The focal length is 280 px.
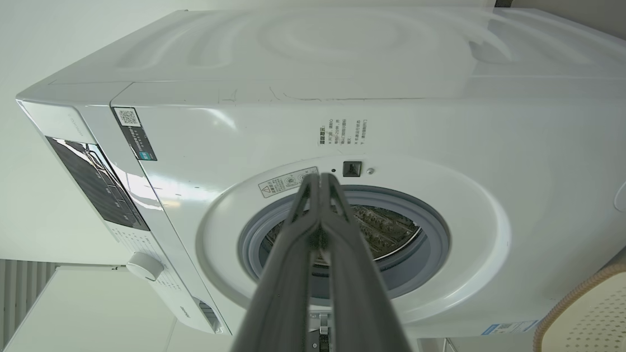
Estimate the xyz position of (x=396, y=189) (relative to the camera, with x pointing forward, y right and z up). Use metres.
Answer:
(0.354, 0.107, -0.017)

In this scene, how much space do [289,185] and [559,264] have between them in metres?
0.474

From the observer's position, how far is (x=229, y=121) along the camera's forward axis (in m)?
0.269

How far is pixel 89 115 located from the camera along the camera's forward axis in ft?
0.870

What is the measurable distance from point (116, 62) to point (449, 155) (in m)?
0.414

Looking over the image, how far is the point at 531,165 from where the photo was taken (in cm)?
30.5

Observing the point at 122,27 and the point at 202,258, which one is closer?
the point at 202,258

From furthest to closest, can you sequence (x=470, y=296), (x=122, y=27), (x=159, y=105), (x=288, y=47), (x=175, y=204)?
(x=122, y=27), (x=470, y=296), (x=288, y=47), (x=175, y=204), (x=159, y=105)

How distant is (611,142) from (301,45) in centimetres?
40.5

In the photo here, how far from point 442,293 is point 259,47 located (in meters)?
0.549

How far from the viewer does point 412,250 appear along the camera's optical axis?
21.36 inches

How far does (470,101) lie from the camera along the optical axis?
0.258 metres

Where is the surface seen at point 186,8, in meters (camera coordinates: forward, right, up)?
(0.742, -0.354, 0.468)

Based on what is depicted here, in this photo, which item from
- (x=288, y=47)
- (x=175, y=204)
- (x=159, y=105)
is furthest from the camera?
(x=288, y=47)

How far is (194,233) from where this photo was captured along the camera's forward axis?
385 mm

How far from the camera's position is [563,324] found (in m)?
0.431

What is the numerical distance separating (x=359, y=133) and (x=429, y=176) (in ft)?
0.409

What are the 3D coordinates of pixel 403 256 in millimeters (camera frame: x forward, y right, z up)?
(561, 182, -164)

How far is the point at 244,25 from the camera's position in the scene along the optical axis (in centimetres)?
52.4

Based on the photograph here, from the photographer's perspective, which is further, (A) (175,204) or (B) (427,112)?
(A) (175,204)

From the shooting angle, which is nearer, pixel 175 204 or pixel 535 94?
pixel 535 94

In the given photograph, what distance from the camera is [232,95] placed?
0.264 m

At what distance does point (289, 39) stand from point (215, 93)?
8.91 inches
